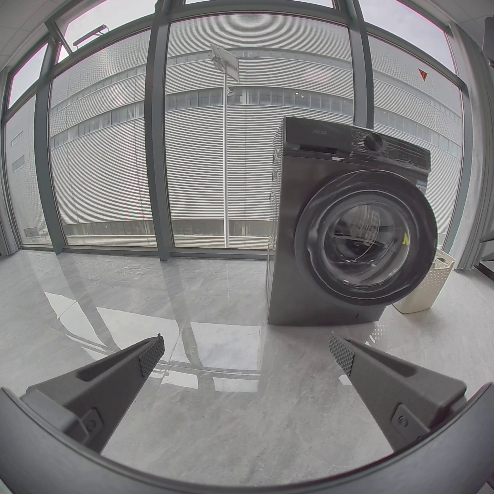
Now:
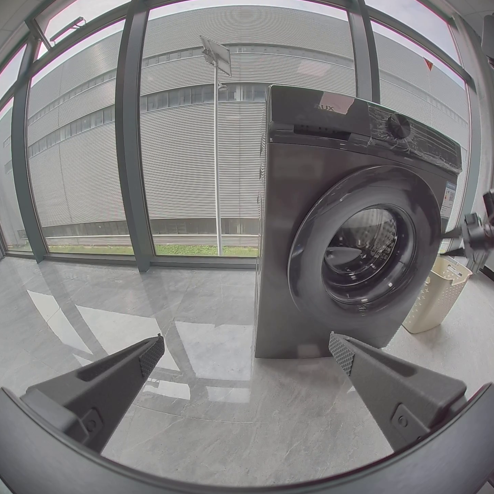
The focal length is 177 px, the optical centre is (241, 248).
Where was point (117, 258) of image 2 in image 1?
[138, 249]
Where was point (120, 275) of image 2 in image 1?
[140, 264]
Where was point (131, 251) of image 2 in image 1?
[153, 243]
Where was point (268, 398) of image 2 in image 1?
[279, 357]
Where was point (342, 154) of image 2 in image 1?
[331, 163]
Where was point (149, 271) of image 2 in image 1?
[170, 260]
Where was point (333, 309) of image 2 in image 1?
[329, 279]
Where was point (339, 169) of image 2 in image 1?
[330, 174]
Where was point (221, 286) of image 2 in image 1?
[234, 273]
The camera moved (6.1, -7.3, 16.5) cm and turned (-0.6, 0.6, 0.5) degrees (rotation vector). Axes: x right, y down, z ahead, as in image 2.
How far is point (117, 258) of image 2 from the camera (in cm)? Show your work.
Match in image 1: (138, 249)
Lens distortion: too large to triangulate
Depth ≈ 127.7 cm
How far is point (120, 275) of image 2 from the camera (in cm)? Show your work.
Match in image 1: (140, 264)
Lens distortion: too large to triangulate
Depth ≈ 113.7 cm
